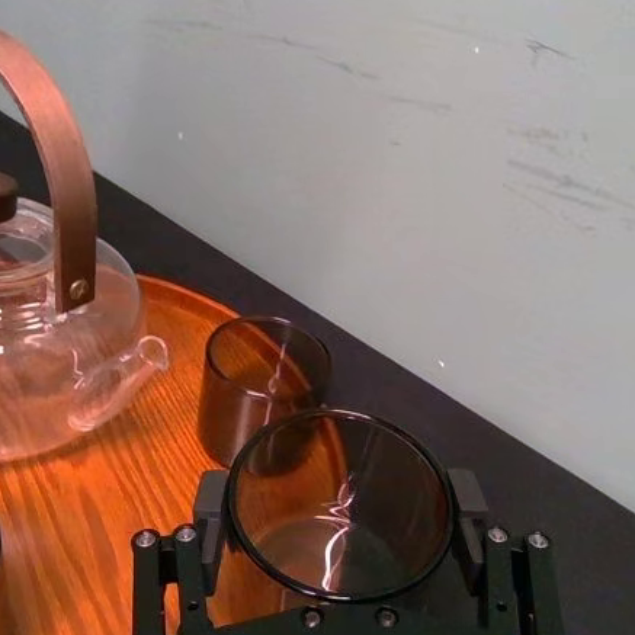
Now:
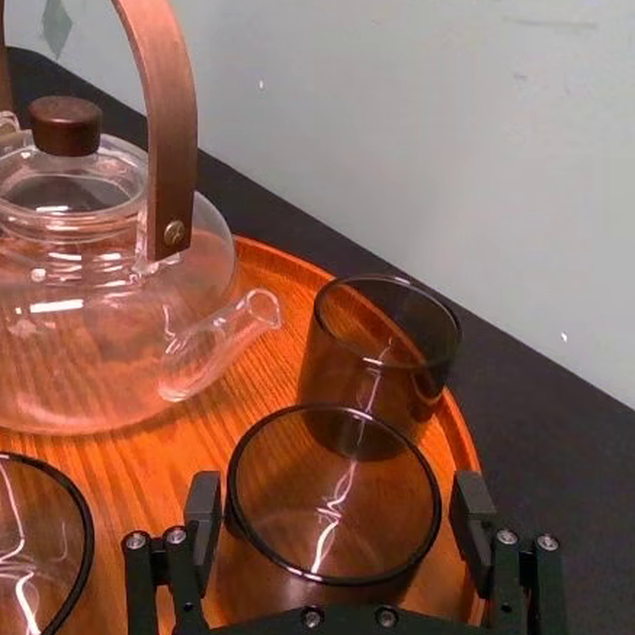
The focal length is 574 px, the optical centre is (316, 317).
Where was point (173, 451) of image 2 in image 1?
[84, 474]
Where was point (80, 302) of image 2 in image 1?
[0, 349]
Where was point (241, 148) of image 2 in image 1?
[162, 191]
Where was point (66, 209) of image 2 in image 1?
out of view
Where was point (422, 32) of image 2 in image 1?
[314, 100]
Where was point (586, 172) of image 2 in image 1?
[449, 224]
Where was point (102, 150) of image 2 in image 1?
[20, 212]
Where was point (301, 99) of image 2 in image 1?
[214, 150]
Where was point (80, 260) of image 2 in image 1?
out of view
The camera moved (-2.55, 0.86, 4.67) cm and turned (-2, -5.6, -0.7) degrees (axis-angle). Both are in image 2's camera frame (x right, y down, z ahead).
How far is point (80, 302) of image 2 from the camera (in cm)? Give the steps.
Match in image 1: (0, 349)
Lens distortion: small
With the camera's turn undone = (0, 349) rotated by (2, 5.6, 0.7) degrees = (70, 325)
Parallax in y = 325 - 302 = 23 px
Pixels from centre = 325 - 317 = 8 px
Depth = (focal length * move down - pixels from centre * move ahead) / parallax = (574 * 0.86 - 8 * 4.67) / 23 = (493.64 - 37.36) / 23 = 456.28 / 23 = 19.8 cm
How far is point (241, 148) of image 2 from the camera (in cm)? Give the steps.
Match in image 1: (162, 191)
Lens distortion: small
With the camera's turn undone = (162, 191) rotated by (2, 5.6, 0.7) degrees = (221, 171)
Parallax in y = 171 - 148 = 23 px
Pixels from centre = 171 - 317 = -146 px
Depth = (focal length * move down - pixels from centre * move ahead) / parallax = (574 * 0.86 - (-146) * 4.67) / 23 = (493.64 - (-681.82)) / 23 = 1175.46 / 23 = 51.1 cm
